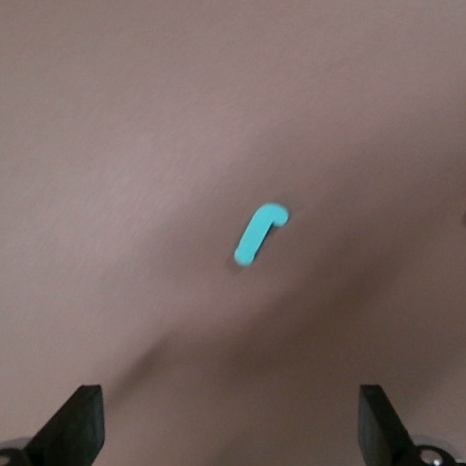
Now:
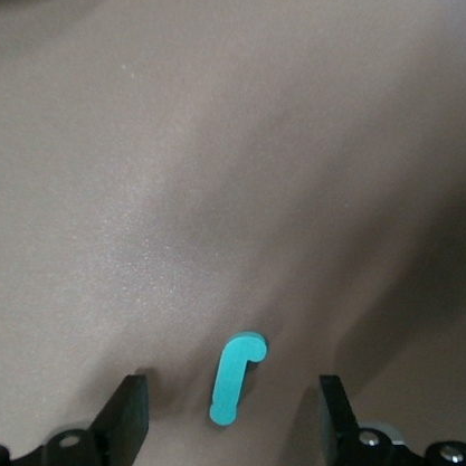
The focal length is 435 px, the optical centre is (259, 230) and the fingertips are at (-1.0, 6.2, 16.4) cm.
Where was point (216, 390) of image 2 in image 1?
[243, 239]
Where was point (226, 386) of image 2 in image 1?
[251, 237]
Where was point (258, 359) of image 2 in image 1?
[280, 223]
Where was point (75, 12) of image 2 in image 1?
out of view
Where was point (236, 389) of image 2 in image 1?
[258, 241]
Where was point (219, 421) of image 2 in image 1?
[241, 259]
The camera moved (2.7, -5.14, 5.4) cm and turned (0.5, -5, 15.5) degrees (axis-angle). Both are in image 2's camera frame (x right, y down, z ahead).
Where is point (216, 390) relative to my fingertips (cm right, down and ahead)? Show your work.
In image 1: (243, 239)
Lens distortion: small
With the camera's turn undone = (243, 239) rotated by (-0.5, 5, -15.5) degrees = (284, 242)
Disparity in y = 242 - 390 = -148 px
Pixels from centre = 242 - 230 = 12 px
Depth = (focal length * move down - pixels from centre * move ahead) / disparity = (435 * (-5.14) - 12 * 5.4) / (-148) = (-2235.9 - 64.8) / (-148) = -2300.7 / (-148) = 15.5 cm
Right of the camera = (x - centre x) * depth / focal length = (216 - 259) * 15.5 / 435 = -1.5 cm
Down from the camera = (y - centre y) * depth / focal length = (390 - 230) * 15.5 / 435 = 5.7 cm
Offset = (right, down, depth) - fingertips = (-1.5, 5.7, 15.5) - (-1.0, 6.2, 16.4) = (-0.5, -0.5, -0.9) cm
Would the fingertips close on that exact spot? yes
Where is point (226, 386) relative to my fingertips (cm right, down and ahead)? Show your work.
In image 1: (251, 237)
Lens distortion: small
With the camera's turn undone = (251, 237) rotated by (-0.5, 5, -15.5) degrees = (291, 238)
Disparity in y = 238 - 386 = -148 px
Pixels from centre = 238 - 230 = 8 px
Depth = (focal length * move down - pixels from centre * move ahead) / disparity = (435 * (-5.14) - 8 * 5.4) / (-148) = (-2235.9 - 43.2) / (-148) = -2279.1 / (-148) = 15.4 cm
Right of the camera = (x - centre x) * depth / focal length = (226 - 259) * 15.4 / 435 = -1.2 cm
Down from the camera = (y - centre y) * depth / focal length = (386 - 230) * 15.4 / 435 = 5.5 cm
Offset = (right, down, depth) - fingertips = (-1.2, 5.5, 15.4) - (-1.0, 6.2, 16.4) = (-0.2, -0.7, -1.0) cm
Would the fingertips close on that exact spot? yes
